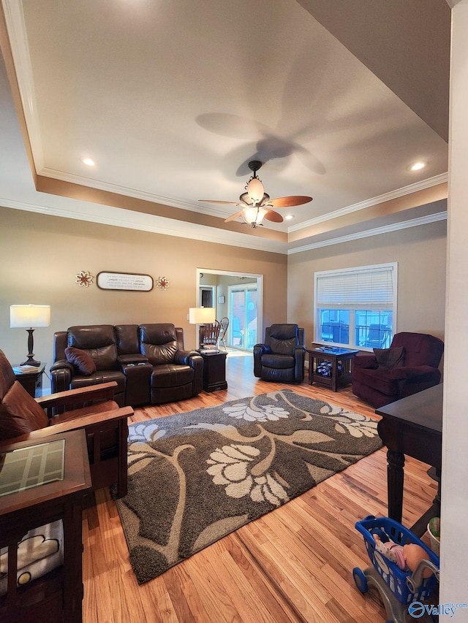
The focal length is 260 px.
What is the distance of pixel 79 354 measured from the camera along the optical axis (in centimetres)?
316

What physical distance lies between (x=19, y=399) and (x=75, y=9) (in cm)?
226

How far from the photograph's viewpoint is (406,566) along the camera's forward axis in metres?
1.07

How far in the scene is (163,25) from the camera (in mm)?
1505

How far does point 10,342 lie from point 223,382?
10.1ft

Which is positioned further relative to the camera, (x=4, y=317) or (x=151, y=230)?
(x=151, y=230)

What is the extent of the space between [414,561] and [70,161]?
14.0 feet

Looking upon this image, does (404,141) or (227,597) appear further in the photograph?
(404,141)

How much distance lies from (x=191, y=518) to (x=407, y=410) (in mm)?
1444

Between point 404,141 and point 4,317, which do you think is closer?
point 404,141

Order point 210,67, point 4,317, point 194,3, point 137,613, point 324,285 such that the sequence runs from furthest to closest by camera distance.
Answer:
point 324,285 > point 4,317 > point 210,67 > point 194,3 > point 137,613

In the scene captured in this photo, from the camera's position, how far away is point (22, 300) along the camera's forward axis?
3576mm

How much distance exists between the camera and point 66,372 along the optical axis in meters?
2.86

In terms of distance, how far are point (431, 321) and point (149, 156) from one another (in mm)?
4446

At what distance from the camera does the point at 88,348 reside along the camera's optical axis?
362cm

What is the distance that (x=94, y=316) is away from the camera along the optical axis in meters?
4.11

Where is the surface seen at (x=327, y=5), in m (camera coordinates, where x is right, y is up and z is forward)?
(0.41, 1.34, 1.12)

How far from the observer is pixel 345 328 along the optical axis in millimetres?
5109

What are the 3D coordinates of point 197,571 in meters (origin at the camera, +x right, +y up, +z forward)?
(-0.19, -1.33, 1.31)

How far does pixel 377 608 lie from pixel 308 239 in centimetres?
497

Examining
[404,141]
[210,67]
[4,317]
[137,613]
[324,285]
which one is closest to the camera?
[137,613]

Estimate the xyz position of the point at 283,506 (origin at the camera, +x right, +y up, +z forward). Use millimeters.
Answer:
(337, -1334, 1748)

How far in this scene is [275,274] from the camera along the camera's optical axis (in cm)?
612
